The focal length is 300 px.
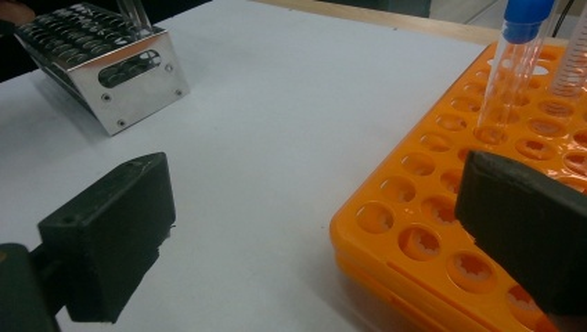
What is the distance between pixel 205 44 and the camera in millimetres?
454

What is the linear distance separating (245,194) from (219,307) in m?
0.084

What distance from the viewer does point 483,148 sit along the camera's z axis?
0.555 ft

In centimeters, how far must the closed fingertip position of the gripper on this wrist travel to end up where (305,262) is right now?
9.1

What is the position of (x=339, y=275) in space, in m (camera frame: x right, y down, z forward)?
(0.027, 0.065, 0.177)

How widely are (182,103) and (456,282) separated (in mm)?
315

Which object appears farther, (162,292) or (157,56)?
(157,56)

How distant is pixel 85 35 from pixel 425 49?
1.263 feet

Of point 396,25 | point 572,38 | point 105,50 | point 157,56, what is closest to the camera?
point 572,38

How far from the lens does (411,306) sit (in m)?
0.132

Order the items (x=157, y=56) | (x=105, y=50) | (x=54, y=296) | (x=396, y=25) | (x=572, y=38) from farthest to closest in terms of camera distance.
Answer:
(x=396, y=25) → (x=157, y=56) → (x=105, y=50) → (x=572, y=38) → (x=54, y=296)

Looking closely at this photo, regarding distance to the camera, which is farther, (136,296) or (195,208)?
(195,208)

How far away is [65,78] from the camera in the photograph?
0.293 metres

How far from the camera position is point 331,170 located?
0.782ft

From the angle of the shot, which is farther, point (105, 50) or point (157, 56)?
point (157, 56)

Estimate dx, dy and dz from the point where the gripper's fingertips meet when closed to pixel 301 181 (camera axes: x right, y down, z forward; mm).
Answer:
(-3, 6, 122)

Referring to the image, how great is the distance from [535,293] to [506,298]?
60 mm

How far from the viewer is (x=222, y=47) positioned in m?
0.439

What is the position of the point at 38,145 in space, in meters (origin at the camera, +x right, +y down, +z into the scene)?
(-0.268, -0.021, 0.313)

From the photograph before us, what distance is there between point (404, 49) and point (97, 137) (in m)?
0.363

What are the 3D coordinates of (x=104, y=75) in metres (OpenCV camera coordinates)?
(-0.181, -0.087, 0.286)

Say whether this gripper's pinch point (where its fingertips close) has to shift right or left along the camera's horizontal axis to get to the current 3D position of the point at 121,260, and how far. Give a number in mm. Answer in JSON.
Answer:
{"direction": "left", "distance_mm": 47}

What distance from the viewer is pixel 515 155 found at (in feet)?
0.531

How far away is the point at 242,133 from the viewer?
11.30 inches

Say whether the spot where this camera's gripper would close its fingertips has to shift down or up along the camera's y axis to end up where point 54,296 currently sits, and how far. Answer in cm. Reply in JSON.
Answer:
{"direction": "down", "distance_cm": 1.8}

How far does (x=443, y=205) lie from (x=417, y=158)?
0.111ft

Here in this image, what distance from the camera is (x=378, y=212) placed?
0.151 meters
